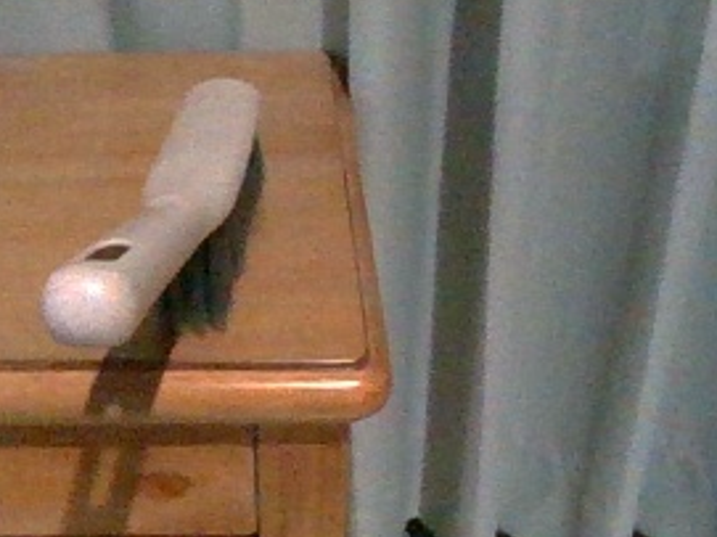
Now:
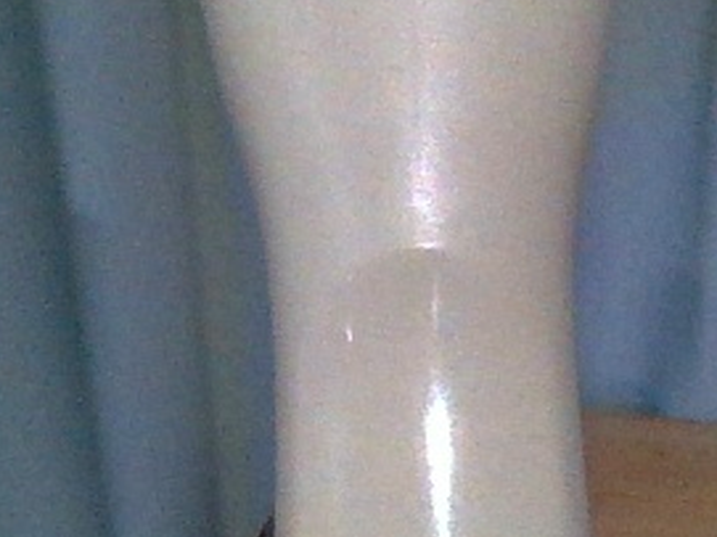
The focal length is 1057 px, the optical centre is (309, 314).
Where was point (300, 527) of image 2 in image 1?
moved
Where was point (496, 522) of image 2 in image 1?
moved
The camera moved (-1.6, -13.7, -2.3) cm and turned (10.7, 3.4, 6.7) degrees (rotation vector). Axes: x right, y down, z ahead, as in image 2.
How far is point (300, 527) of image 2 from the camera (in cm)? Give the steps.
Match in image 1: it moved, so can't triangulate
Depth by eye ≈ 7.4 cm
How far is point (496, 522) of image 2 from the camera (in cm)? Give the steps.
Match in image 1: it moved, so can't triangulate
Depth by eye ≈ 7.0 cm
